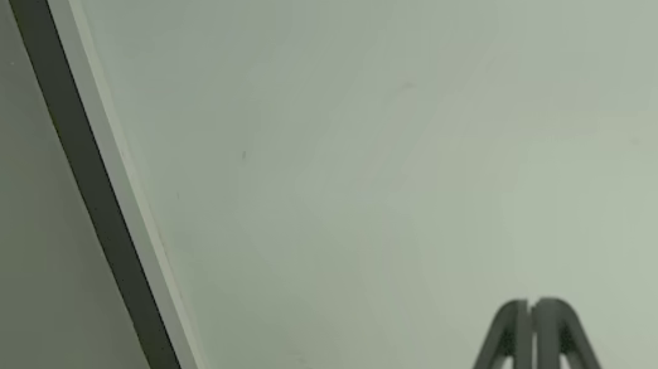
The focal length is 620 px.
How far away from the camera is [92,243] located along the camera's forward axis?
0.817 m

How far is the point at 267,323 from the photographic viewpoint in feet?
2.668

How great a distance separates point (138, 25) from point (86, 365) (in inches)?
15.46

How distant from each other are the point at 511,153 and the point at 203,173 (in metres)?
0.338

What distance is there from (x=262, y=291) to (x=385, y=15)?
14.46 inches

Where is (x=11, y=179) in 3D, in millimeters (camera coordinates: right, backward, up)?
(-303, -719, 0)

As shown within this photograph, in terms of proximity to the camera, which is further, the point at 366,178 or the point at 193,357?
the point at 193,357

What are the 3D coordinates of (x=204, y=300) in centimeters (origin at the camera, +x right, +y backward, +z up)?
(-14.9, -82.6, -14.6)

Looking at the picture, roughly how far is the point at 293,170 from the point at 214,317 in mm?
246

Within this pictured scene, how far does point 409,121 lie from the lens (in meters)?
0.648

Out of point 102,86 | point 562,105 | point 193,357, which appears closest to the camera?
point 562,105

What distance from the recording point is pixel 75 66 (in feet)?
2.373

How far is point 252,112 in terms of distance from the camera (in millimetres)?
697

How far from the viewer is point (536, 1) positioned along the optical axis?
1.842 feet

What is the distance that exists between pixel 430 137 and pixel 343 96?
0.095 metres

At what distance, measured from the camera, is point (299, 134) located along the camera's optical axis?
27.23 inches

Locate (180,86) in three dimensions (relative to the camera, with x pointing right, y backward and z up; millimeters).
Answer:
(-142, -708, 97)

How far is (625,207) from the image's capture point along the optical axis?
2.001 feet

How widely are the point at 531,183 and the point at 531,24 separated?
16.2 centimetres

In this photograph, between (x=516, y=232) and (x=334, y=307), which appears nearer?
(x=516, y=232)

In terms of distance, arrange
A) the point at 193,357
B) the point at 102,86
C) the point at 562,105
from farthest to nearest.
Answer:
the point at 193,357 > the point at 102,86 > the point at 562,105

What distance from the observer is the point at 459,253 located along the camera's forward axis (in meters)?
0.693

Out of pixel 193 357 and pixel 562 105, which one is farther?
pixel 193 357
